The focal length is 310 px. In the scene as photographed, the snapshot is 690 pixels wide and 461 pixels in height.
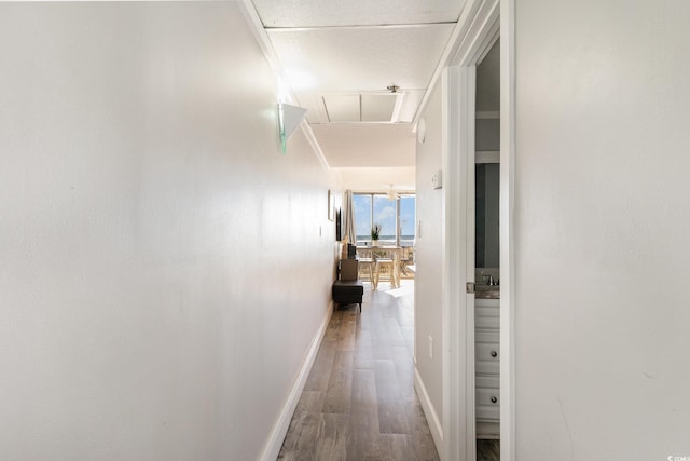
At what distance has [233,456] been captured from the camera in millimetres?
1094

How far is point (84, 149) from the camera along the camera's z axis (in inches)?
20.1

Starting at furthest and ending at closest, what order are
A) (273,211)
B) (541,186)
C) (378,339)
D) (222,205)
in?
(378,339) > (273,211) > (222,205) > (541,186)

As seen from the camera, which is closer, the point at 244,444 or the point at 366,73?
the point at 244,444

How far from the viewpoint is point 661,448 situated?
0.45 meters

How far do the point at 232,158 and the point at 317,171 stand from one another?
7.46 feet

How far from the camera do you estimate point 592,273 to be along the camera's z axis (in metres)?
0.59

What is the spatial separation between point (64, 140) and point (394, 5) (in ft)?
4.07

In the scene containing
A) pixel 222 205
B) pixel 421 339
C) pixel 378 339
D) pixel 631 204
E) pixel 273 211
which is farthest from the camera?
pixel 378 339

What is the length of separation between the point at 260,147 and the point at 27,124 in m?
0.98

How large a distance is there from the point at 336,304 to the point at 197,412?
4.05m

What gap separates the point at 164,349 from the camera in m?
0.71

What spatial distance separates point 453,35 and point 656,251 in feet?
4.31

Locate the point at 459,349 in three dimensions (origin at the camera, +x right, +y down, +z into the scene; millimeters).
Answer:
(570, 589, 1526)

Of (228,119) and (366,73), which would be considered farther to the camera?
(366,73)

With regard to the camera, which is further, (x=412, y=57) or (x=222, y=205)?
(x=412, y=57)

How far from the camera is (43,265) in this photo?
1.48 ft

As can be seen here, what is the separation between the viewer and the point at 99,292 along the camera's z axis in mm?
535

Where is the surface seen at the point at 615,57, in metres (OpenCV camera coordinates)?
(0.47, -0.30, 0.54)

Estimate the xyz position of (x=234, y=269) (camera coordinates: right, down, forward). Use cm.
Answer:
(-40, 14, 111)

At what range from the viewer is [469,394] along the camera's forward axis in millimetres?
1511

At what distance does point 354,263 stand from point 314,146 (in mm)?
2646

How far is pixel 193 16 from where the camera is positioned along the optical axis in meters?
0.84
